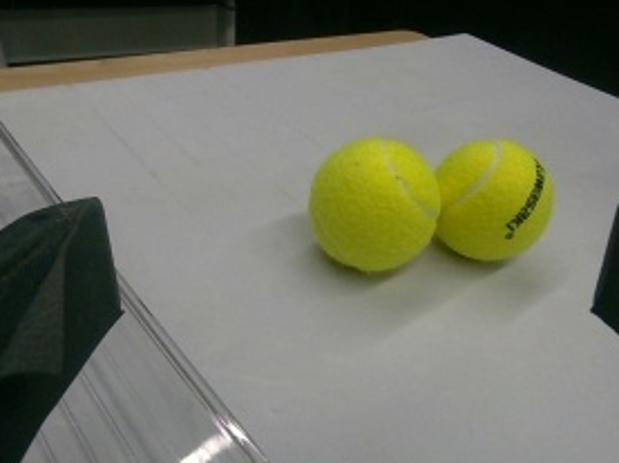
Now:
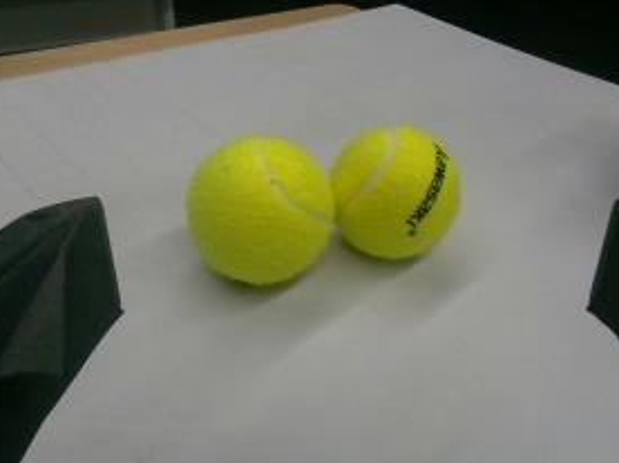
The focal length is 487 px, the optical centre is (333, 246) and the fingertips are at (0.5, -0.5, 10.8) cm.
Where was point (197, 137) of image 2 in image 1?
[297, 140]
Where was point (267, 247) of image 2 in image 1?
[387, 235]
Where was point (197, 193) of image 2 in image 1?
[326, 183]
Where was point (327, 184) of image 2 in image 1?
[437, 186]
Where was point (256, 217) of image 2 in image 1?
[381, 208]
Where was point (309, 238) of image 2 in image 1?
[421, 231]
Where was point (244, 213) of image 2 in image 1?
[371, 203]
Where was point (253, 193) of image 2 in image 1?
[380, 186]
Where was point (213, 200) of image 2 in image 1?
[343, 189]
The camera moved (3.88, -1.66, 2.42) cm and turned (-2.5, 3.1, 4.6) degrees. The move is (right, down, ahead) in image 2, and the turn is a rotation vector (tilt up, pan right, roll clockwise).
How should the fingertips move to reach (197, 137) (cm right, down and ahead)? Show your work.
Same point in image 1: (297, 140)
Lens distortion: small
Corrected for the turn = (297, 140) rotated by (2.5, -3.1, -4.6) degrees = (260, 121)
Shift in x = 260 - 197 = 63 px
Pixels from centre = 260 - 333 = -73 px
Depth = (focal length * move right - pixels from centre * move ahead) / shift = (487 * 3.88 - (-73) * 2.42) / 63 = (1889.56 - (-176.66)) / 63 = 2066.22 / 63 = 32.8 cm
Right of the camera = (x - centre x) * depth / focal length = (197 - 333) * 32.8 / 487 = -9.2 cm
Down from the camera = (y - centre y) * depth / focal length = (137 - 246) * 32.8 / 487 = -7.3 cm
From the fingertips = (right, down, depth) - fingertips = (-9.2, -7.3, 32.8) - (0.5, -0.5, 10.8) = (-9.7, -6.8, 22.0) cm
Is that point where the fingertips would close? no
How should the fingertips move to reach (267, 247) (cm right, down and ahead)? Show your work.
Same point in image 1: (387, 235)
Lens distortion: small
Corrected for the turn = (387, 235) rotated by (2.5, -3.1, -4.6) degrees = (359, 211)
Shift in x = 359 - 267 = 92 px
Pixels from centre = 359 - 333 = 26 px
Depth = (focal length * move right - pixels from centre * move ahead) / shift = (487 * 3.88 - 26 * 2.42) / 92 = (1889.56 - 62.92) / 92 = 1826.64 / 92 = 19.9 cm
Right of the camera = (x - centre x) * depth / focal length = (267 - 333) * 19.9 / 487 = -2.7 cm
Down from the camera = (y - centre y) * depth / focal length = (247 - 246) * 19.9 / 487 = 0.0 cm
From the fingertips = (right, down, depth) - fingertips = (-2.7, 0.0, 19.9) - (0.5, -0.5, 10.8) = (-3.2, 0.5, 9.1) cm
Is that point where the fingertips would close? no
